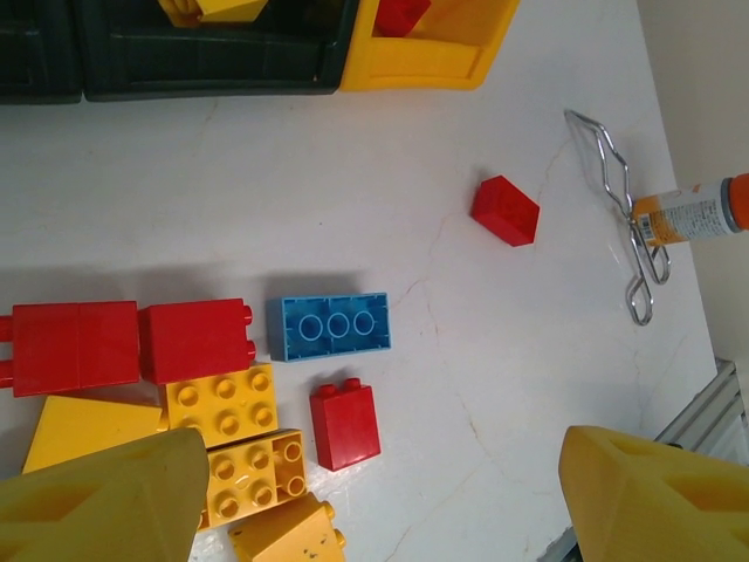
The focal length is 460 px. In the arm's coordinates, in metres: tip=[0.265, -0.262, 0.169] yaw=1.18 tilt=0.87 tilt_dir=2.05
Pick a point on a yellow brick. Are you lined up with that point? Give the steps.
Yellow brick: pixel (229, 406)
Where the gripper would land if lowered straight down: (200, 405)
Gap right in the picture ≈ 0.013 m
Gap up in the picture ≈ -0.001 m
Picture right, in the arm's axes = (cos(yaw), sin(yaw)) = (cos(1.18), sin(1.18)) = (0.381, 0.925)
Picture up, in the arm's axes = (-sin(yaw), cos(yaw)) = (-0.925, 0.381)
Move = gap right * picture right + gap up * picture up = 0.013 * (0.381, 0.925) + (-0.001) * (-0.925, 0.381) = (0.006, 0.012) m
Target = tip + move = (0.265, -0.262) + (0.006, 0.012) = (0.271, -0.250) m
Distance to move = sqrt(0.006^2 + 0.012^2) = 0.013 m
Lined up (within 0.02 m)? 0.013 < 0.02, so yes
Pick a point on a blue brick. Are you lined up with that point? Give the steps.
Blue brick: pixel (339, 324)
Where the gripper would land if lowered straight down: (200, 405)
Gap right in the picture ≈ 0.071 m
Gap up in the picture ≈ 0.038 m
Picture right, in the arm's axes = (cos(yaw), sin(yaw)) = (cos(1.18), sin(1.18)) = (0.381, 0.925)
Picture up, in the arm's axes = (-sin(yaw), cos(yaw)) = (-0.925, 0.381)
Move = gap right * picture right + gap up * picture up = 0.071 * (0.381, 0.925) + 0.038 * (-0.925, 0.381) = (-0.008, 0.080) m
Target = tip + move = (0.265, -0.262) + (-0.008, 0.080) = (0.257, -0.182) m
Distance to move = sqrt((-0.008)^2 + 0.080^2) = 0.080 m
Lined up (within 0.02 m)? 0.080 >= 0.02, so no
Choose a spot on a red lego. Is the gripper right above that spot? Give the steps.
Red lego: pixel (344, 420)
Where the gripper would land if lowered straight down: (200, 405)
Gap right in the picture ≈ 0.077 m
Gap up in the picture ≈ -0.013 m
Picture right, in the arm's axes = (cos(yaw), sin(yaw)) = (cos(1.18), sin(1.18)) = (0.381, 0.925)
Picture up, in the arm's axes = (-sin(yaw), cos(yaw)) = (-0.925, 0.381)
Move = gap right * picture right + gap up * picture up = 0.077 * (0.381, 0.925) + (-0.013) * (-0.925, 0.381) = (0.041, 0.066) m
Target = tip + move = (0.265, -0.262) + (0.041, 0.066) = (0.306, -0.196) m
Distance to move = sqrt(0.041^2 + 0.066^2) = 0.078 m
Lined up (within 0.02 m)? 0.078 >= 0.02, so no
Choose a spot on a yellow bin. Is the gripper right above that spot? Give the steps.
Yellow bin: pixel (451, 47)
Where the gripper would land if lowered straight down: (200, 405)
Gap right in the picture ≈ 0.128 m
Gap up in the picture ≈ 0.206 m
Picture right, in the arm's axes = (cos(yaw), sin(yaw)) = (cos(1.18), sin(1.18)) = (0.381, 0.925)
Picture up, in the arm's axes = (-sin(yaw), cos(yaw)) = (-0.925, 0.381)
Move = gap right * picture right + gap up * picture up = 0.128 * (0.381, 0.925) + 0.206 * (-0.925, 0.381) = (-0.142, 0.197) m
Target = tip + move = (0.265, -0.262) + (-0.142, 0.197) = (0.123, -0.065) m
Distance to move = sqrt((-0.142)^2 + 0.197^2) = 0.243 m
Lined up (within 0.02 m)? 0.243 >= 0.02, so no
